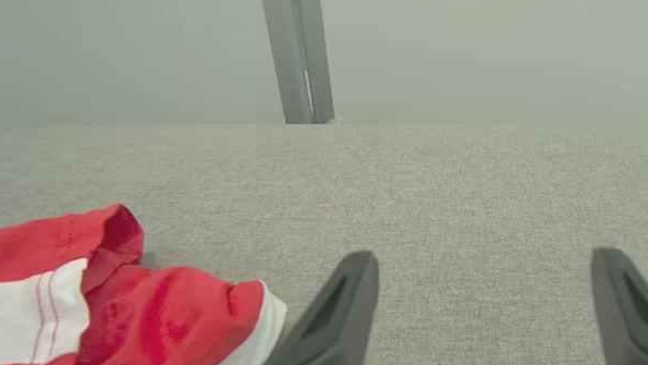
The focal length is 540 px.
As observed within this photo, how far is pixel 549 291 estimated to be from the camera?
25.1cm

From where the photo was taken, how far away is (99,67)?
2.602 feet

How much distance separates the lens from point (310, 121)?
77.4cm

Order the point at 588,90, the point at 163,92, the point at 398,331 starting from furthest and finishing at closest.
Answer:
the point at 163,92 > the point at 588,90 > the point at 398,331

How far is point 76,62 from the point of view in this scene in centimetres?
79.6

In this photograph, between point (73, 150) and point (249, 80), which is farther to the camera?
point (249, 80)

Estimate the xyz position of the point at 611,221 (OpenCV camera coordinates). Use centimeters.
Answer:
(17.3, 2.3, 29.7)

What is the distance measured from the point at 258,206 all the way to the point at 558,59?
1.663 ft

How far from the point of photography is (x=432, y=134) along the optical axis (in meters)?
0.434

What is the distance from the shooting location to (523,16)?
661 millimetres

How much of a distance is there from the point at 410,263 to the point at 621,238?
126 millimetres

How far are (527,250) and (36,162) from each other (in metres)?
0.350

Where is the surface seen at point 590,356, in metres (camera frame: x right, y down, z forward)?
(0.115, 0.077, 0.212)

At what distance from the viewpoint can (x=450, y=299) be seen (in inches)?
10.03

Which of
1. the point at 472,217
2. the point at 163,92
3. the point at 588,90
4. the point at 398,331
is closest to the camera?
the point at 398,331

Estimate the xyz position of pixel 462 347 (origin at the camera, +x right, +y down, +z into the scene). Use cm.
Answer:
(6.0, 7.3, 22.8)

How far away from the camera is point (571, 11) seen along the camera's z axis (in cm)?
64.6

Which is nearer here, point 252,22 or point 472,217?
point 472,217

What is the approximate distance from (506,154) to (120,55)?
568 millimetres

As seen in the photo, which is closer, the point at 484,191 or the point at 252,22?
the point at 484,191

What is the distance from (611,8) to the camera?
63.3cm

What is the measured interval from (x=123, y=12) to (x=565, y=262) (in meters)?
0.661

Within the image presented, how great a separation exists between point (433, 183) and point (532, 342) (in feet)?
0.500
